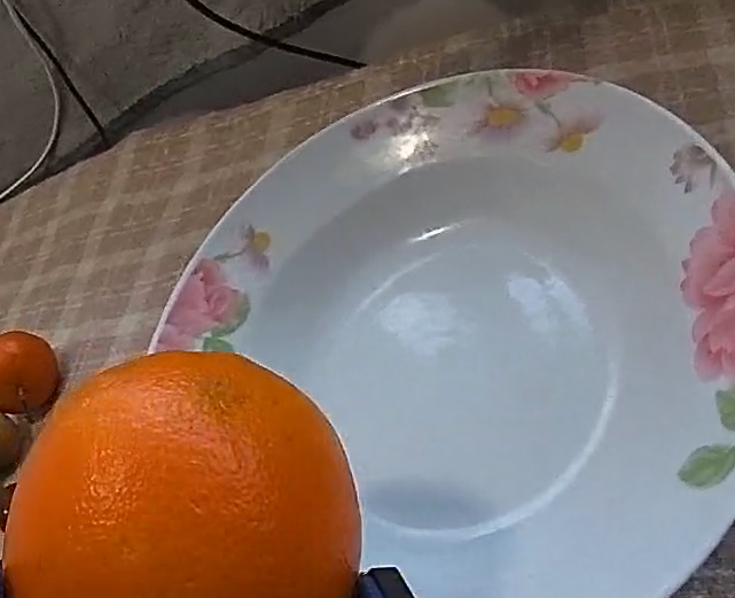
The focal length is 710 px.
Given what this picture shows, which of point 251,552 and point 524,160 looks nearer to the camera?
point 251,552

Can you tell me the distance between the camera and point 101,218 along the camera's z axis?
341mm

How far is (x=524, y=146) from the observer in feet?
0.677

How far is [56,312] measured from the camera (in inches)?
12.51

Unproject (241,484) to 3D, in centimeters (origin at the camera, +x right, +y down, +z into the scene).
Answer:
(-1.8, 2.7, 9.8)

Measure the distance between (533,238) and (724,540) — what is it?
0.322 ft

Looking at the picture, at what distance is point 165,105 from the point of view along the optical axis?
0.371 metres

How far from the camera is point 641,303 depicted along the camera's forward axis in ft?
0.564

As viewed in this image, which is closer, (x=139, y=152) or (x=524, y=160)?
(x=524, y=160)

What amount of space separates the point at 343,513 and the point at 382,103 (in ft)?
0.511

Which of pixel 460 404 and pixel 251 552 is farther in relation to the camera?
pixel 460 404

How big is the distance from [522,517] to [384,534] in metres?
0.036

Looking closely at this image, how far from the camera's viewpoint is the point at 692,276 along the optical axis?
6.25 inches

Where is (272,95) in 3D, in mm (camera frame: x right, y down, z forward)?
(-43, -101, 340)

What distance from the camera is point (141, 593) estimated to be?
8.9cm

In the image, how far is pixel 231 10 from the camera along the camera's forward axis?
0.319 m

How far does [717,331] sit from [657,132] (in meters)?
0.056

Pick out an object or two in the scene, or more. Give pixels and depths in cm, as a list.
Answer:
- white flowered plate (489,292): 20.3 cm
- mandarin (17,370): 27.0 cm
- large orange (185,534): 9.2 cm
